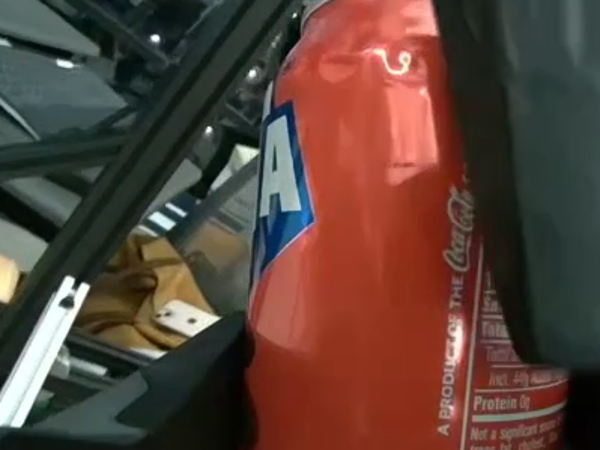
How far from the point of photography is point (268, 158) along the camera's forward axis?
8.6 cm

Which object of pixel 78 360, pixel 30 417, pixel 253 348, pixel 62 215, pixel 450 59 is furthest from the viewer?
pixel 62 215

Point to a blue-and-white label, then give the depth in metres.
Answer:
(284, 190), 0.082 metres

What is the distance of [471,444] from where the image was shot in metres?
0.070

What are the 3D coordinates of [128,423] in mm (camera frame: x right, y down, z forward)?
(-21, 25, 62)

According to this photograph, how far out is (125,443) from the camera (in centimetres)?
5.9

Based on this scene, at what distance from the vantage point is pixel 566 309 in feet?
0.194

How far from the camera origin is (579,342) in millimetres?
60

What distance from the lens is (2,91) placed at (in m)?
0.673

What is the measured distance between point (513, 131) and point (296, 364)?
47mm

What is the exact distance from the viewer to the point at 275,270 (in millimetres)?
82

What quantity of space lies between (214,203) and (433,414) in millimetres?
1116

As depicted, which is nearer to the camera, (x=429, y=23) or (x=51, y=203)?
(x=429, y=23)

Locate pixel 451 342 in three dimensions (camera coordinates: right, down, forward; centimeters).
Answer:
(2.3, 1.8, 7.1)

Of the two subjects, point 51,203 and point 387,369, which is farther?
point 51,203

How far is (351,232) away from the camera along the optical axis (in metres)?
0.075

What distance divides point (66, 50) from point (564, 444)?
1.062 m
